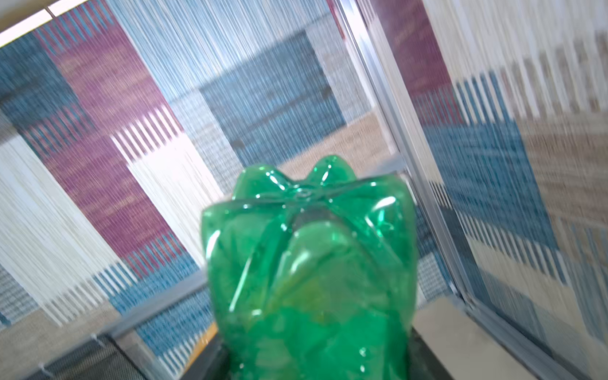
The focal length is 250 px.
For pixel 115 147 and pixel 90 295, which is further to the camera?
pixel 90 295

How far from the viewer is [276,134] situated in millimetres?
558

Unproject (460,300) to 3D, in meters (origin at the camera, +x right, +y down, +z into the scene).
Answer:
(0.413, 0.271, 0.629)

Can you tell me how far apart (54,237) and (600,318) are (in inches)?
37.97

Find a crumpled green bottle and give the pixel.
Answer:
(309,281)

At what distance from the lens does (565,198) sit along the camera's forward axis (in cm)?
27.6

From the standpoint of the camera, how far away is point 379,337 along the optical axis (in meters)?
0.064

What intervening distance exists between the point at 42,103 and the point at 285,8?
511mm

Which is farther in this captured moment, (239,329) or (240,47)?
(240,47)

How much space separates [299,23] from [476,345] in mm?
736

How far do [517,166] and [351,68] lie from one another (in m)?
0.367

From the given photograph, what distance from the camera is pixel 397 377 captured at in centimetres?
7.3

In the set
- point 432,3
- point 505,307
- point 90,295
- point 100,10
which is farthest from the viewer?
point 90,295

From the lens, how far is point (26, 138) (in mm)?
508

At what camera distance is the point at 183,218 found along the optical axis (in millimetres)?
573

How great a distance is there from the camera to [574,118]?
0.752 ft

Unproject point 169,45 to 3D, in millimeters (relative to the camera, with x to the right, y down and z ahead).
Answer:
(-268, -270, 500)

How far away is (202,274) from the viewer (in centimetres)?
57.9
